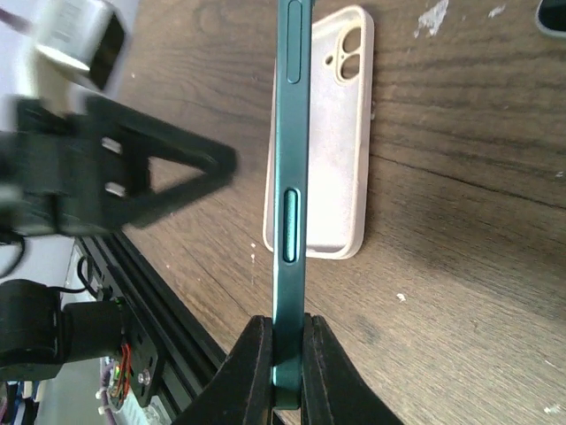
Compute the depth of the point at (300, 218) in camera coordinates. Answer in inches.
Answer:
About 3.2 inches
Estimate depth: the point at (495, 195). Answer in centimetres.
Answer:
About 15.0 centimetres
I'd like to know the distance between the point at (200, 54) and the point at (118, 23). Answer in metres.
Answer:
About 0.168 metres
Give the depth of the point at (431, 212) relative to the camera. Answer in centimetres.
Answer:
About 17.0 centimetres
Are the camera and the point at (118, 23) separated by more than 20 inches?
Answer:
No
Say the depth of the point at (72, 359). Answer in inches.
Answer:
About 13.9 inches
